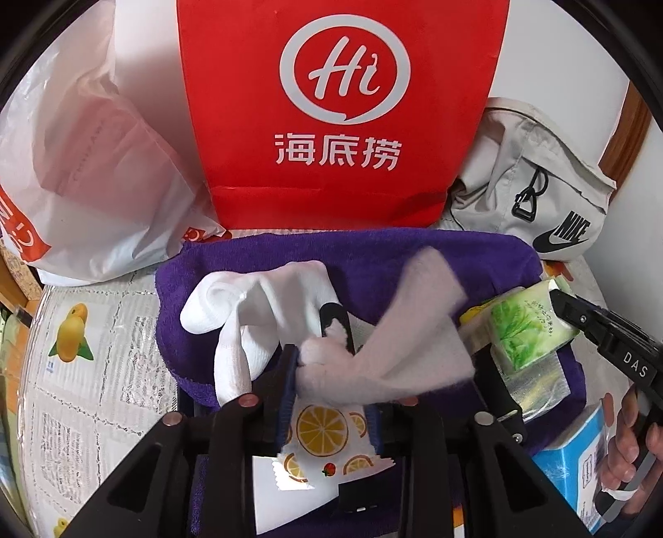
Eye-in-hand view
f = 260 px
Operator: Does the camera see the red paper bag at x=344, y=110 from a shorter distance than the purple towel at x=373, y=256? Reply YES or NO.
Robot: YES.
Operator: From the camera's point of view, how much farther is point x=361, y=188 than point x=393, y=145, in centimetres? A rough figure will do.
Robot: 4cm.
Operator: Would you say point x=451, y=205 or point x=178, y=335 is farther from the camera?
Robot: Point x=451, y=205.
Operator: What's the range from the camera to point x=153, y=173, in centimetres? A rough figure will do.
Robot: 16cm.
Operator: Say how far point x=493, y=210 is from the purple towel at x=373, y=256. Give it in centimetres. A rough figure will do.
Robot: 16cm.
